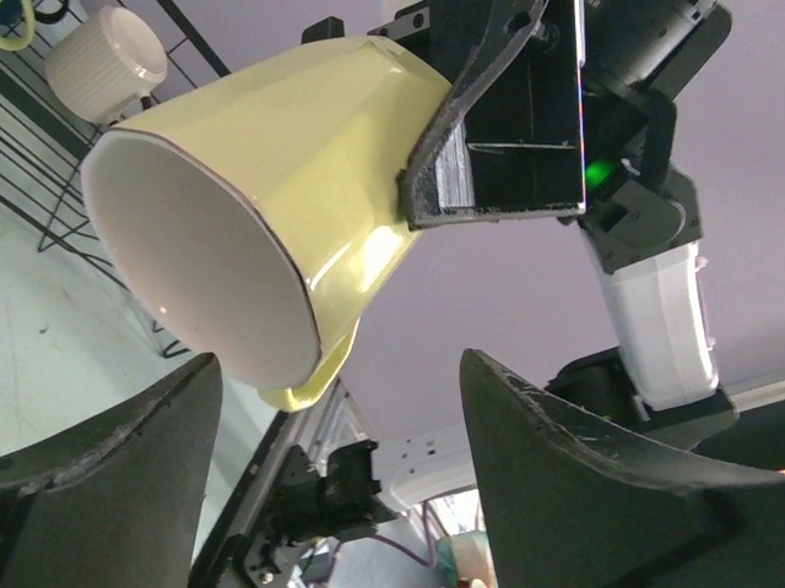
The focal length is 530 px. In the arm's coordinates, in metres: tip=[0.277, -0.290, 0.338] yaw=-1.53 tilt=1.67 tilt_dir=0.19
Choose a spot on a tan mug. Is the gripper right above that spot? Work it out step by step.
Tan mug: pixel (239, 180)
Spot straight below the gripper: (282, 384)
Offset right in the image ≈ -0.059 m
Offset up in the image ≈ -0.001 m
Image right, in the arm's axes = (cos(yaw), sin(yaw)) = (cos(-1.53), sin(-1.53)) = (0.041, -0.999)
Image up, in the arm's axes = (-sin(yaw), cos(yaw)) = (0.999, 0.041)
Move = offset right · image right + offset up · image up = -0.059 · (0.041, -0.999) + (-0.001) · (0.999, 0.041) = (-0.003, 0.059) m
New position = tip + move = (0.277, -0.290) + (-0.003, 0.059) = (0.274, -0.231) m
Length of the move = √((-0.003)² + 0.059²) = 0.059 m
Lined up (within 0.02 m)? 0.059 ≥ 0.02, so no
